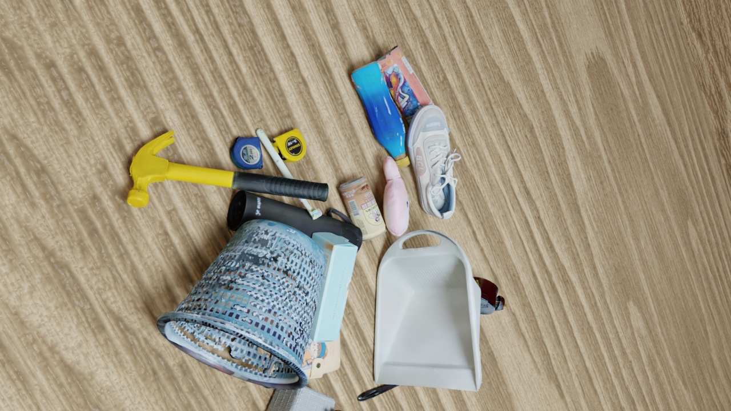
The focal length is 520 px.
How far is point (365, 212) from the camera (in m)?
0.985
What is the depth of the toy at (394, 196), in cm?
104.7
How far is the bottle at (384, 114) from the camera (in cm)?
107.0
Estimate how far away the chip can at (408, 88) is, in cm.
112.0
